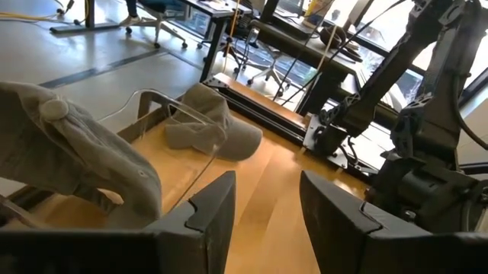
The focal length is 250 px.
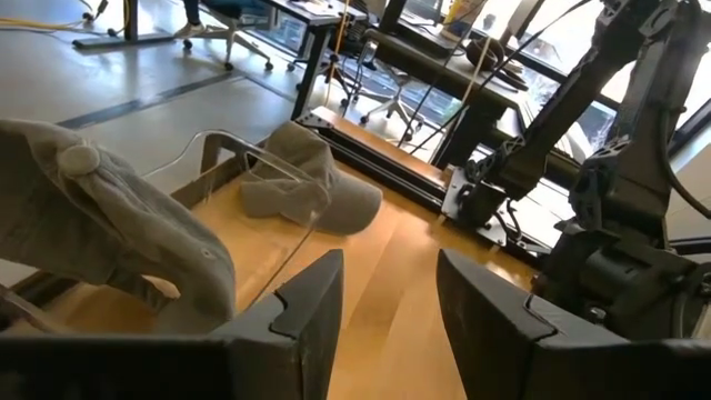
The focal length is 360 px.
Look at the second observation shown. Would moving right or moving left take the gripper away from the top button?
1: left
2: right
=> 2
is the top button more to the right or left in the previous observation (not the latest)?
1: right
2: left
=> 2
